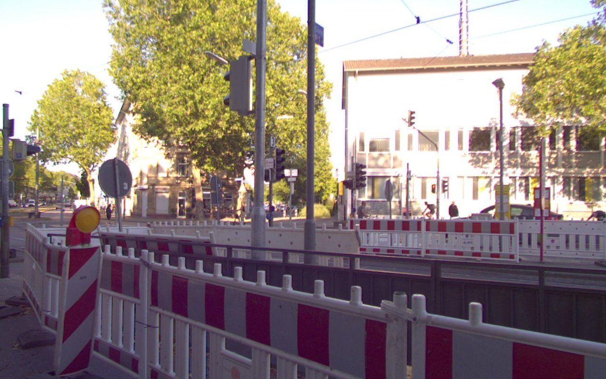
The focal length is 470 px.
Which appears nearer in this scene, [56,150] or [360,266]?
[360,266]

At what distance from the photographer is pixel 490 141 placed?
3845cm

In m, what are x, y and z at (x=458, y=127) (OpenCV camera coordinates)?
(11.91, -4.70, 38.63)

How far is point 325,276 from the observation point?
10.1 m

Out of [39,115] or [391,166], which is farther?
[39,115]

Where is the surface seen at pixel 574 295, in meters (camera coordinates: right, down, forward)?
(4.52, 1.74, 8.58)

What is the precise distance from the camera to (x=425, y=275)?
10964 millimetres

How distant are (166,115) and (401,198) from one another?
19382 millimetres

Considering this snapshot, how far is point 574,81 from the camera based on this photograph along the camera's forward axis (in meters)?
28.9

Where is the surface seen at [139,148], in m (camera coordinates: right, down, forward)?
(-18.85, -4.56, 52.75)

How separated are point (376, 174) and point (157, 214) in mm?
26196

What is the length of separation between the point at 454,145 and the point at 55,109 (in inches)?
1811

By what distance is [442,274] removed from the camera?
1103cm

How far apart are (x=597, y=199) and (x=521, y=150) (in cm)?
641

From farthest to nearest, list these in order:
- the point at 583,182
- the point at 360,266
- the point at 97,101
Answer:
the point at 97,101 → the point at 583,182 → the point at 360,266

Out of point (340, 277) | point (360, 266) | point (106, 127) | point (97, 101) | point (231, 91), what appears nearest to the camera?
point (231, 91)

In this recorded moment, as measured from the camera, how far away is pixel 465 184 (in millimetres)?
38600

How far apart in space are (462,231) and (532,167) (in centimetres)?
2960

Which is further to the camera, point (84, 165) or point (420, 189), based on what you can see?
point (84, 165)

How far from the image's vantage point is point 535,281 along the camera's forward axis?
10.6 m

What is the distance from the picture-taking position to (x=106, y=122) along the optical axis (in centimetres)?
5720

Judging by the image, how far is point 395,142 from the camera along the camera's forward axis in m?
39.0

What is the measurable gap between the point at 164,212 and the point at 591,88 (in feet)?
132
